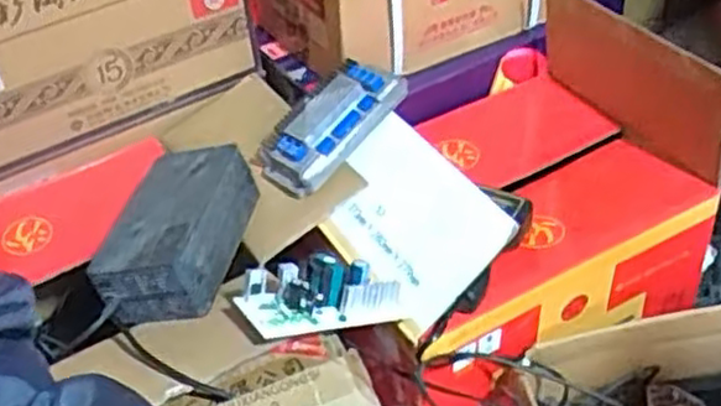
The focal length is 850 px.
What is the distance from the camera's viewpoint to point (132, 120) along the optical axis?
1014 millimetres

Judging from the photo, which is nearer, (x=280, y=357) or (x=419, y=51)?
(x=280, y=357)

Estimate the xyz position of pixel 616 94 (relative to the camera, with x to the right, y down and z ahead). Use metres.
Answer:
(0.290, -0.124, 0.970)

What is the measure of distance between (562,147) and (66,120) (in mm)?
578

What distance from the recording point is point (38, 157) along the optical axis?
3.225 feet

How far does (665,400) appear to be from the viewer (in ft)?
2.892

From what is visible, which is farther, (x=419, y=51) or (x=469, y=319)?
(x=419, y=51)

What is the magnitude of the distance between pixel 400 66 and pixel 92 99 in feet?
1.188

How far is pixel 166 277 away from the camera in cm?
76.5

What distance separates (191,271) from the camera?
77.6cm

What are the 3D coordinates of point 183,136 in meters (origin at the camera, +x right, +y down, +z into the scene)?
(-0.221, -0.083, 1.046)

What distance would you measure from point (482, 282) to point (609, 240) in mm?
162

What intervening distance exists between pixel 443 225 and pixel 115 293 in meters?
0.315

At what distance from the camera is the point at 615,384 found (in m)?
0.894

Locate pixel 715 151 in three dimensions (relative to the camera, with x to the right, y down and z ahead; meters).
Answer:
(0.383, -0.057, 0.929)

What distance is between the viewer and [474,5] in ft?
3.282

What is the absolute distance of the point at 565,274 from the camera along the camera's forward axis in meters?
0.844

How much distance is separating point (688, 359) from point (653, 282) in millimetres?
86

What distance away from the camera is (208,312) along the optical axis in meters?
0.790

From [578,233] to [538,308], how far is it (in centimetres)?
9.5
